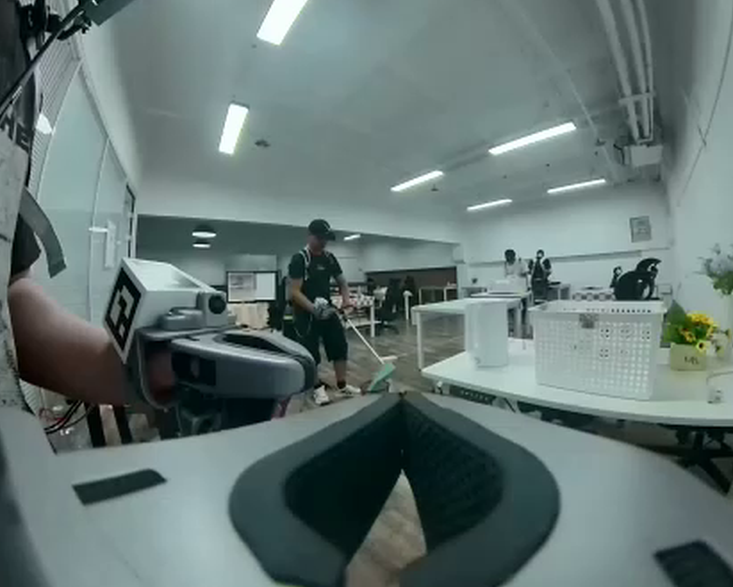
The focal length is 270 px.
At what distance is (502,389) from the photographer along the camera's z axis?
2.291ft

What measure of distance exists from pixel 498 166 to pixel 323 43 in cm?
443.5

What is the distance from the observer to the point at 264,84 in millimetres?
3006

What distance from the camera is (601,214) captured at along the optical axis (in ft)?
15.249

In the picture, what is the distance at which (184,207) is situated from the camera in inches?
160.48

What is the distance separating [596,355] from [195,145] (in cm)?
566.1

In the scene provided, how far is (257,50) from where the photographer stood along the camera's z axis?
2.372 meters

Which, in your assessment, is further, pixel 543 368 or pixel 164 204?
pixel 164 204

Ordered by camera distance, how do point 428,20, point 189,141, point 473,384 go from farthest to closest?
point 189,141
point 428,20
point 473,384

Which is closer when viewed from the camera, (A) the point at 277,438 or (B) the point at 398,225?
(A) the point at 277,438

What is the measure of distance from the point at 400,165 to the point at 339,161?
1.359 meters

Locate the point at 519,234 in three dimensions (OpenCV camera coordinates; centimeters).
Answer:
(380.4, -141.1, 592.3)

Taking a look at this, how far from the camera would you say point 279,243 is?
18.874ft

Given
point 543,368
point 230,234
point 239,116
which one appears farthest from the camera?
point 230,234

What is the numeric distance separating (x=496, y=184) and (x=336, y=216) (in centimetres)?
393.5

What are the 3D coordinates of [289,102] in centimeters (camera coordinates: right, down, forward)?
(-123.7, -281.6, 343.7)

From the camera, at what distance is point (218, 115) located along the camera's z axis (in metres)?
3.584

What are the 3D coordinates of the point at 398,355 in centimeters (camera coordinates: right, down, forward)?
(44.3, 89.2, 379.9)

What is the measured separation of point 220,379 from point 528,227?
7.097 m

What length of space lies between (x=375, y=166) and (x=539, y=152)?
355.3 centimetres

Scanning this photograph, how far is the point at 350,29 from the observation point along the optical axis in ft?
6.921

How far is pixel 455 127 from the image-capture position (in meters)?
3.952
